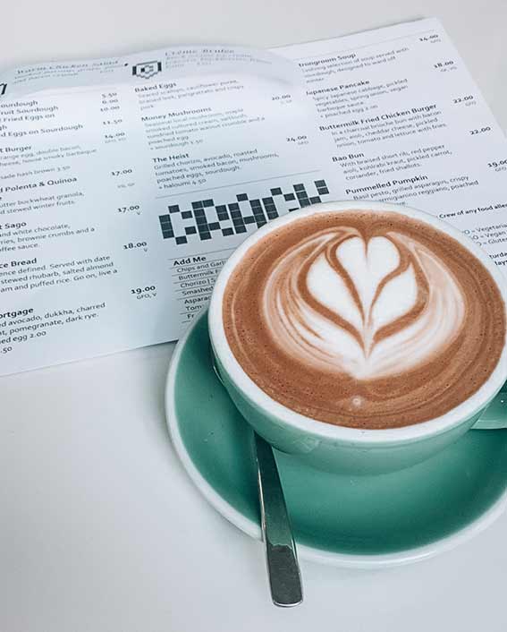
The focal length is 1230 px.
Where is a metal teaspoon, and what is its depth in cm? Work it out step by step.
Location: (274, 526)
Endpoints: (210, 349), (292, 605)
Span in the image = sqrt((292 - 210)^2 + (605 - 349)^2) = 269 px
Real span: about 10.0 cm
Depth = focal length * real span / span in the image = 1230 * 10.0 / 269 = 45.7 cm
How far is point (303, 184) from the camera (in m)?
0.63
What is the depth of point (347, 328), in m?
0.48
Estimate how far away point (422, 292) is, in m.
0.50
